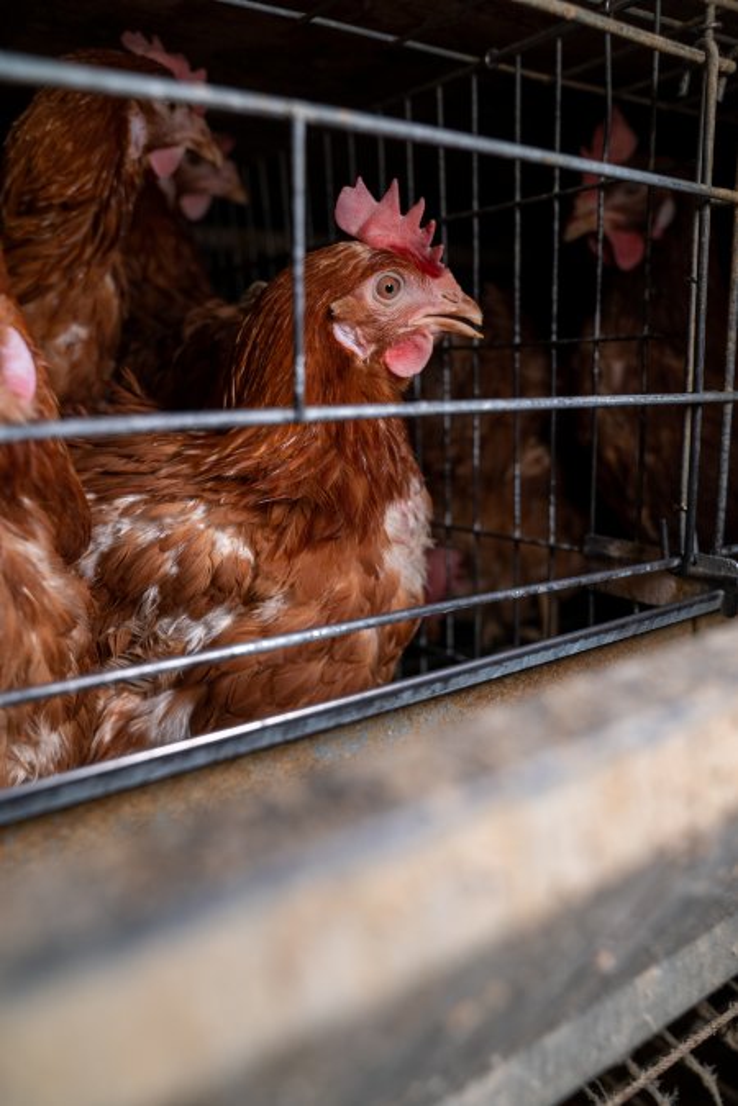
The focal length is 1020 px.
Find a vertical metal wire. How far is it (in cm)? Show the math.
Pixel: (517, 315)
Endpoints: (517, 54), (517, 644)
Span in pixels = 644 − 54 = 590 px
Real span ≈ 42.5 cm
Distance = focal length × real span / span in pixels = 1020 × 42.5 / 590 = 73.5 cm
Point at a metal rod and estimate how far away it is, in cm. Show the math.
Pixel: (702, 289)
Endpoints: (687, 564), (712, 4)
Span in pixels = √((712 − 687)² + (564 − 4)²) = 561 px
Real span ≈ 31.3 cm
Distance = focal length × real span / span in pixels = 1020 × 31.3 / 561 = 56.9 cm
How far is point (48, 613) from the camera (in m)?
0.481
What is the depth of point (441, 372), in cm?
94.6
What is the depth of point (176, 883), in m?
0.281
